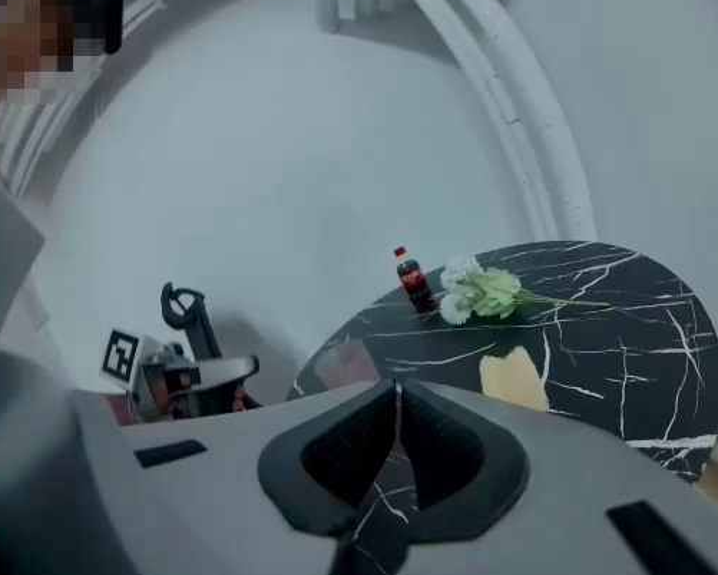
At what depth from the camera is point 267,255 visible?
953mm

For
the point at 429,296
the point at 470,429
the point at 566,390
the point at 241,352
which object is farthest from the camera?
the point at 241,352

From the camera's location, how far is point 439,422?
75 millimetres

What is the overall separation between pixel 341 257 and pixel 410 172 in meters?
0.47

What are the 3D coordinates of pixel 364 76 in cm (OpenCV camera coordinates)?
(-1.6, -94.2, 73.5)

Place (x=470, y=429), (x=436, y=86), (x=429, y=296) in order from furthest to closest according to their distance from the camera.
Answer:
1. (x=436, y=86)
2. (x=429, y=296)
3. (x=470, y=429)

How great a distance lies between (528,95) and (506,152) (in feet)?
0.73

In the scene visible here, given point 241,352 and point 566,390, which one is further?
point 241,352

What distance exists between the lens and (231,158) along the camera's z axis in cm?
85.1

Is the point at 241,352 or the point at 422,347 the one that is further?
the point at 241,352

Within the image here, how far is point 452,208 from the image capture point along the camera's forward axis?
2.786 feet

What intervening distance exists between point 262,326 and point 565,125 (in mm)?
1357

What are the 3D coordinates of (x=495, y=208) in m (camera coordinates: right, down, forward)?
(0.612, -0.361, 0.824)

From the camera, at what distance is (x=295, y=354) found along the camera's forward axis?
106.2 centimetres

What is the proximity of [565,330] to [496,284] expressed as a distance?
4.93 inches

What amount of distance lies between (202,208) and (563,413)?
1.31 metres

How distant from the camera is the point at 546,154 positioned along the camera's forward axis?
1.284 feet

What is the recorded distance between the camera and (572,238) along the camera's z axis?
1.398 ft

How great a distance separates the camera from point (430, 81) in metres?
0.71

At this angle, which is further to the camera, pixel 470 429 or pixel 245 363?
pixel 245 363

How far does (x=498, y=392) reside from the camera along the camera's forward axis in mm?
194

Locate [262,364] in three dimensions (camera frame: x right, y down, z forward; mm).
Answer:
(-503, 399, 1085)

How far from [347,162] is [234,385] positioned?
891 millimetres
